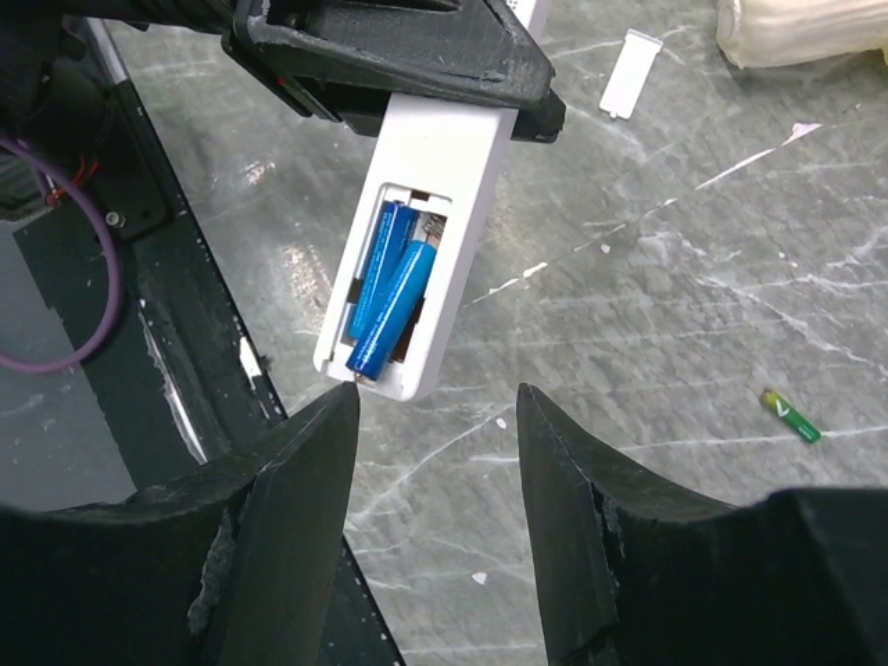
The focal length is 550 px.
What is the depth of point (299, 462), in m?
0.095
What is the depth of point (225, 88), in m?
0.410
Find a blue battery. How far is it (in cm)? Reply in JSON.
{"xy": [405, 290], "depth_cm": 16.0}
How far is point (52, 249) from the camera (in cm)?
40.3
